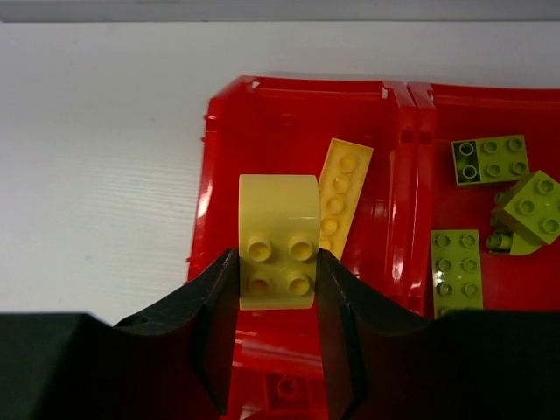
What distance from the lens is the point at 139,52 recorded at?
12.10 inches

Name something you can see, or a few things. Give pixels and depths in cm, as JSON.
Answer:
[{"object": "red tray", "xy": [262, 113], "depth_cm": 25.4}, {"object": "yellow brick", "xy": [278, 229], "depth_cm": 13.5}]

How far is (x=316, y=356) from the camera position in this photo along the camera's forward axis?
0.180 metres

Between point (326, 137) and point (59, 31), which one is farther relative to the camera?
point (59, 31)

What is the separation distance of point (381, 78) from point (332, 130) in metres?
0.060

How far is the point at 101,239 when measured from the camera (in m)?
0.292

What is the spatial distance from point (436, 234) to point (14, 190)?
357mm

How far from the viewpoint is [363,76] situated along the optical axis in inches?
10.79

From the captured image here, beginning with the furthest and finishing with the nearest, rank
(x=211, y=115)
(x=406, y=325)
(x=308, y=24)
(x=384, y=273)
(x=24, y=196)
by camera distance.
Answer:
(x=24, y=196)
(x=308, y=24)
(x=211, y=115)
(x=384, y=273)
(x=406, y=325)

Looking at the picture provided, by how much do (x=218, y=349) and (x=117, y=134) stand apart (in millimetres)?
262

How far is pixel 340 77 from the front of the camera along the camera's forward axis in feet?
0.907

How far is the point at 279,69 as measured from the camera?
0.937 feet

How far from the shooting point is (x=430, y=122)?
187mm

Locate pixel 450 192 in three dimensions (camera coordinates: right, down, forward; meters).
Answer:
(0.126, -0.012, 0.250)

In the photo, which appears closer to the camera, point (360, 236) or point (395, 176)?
point (395, 176)

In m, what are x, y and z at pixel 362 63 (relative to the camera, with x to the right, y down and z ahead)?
(0.069, -0.117, 0.276)

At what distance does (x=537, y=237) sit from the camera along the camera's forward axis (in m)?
0.196

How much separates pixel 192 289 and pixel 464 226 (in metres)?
0.218
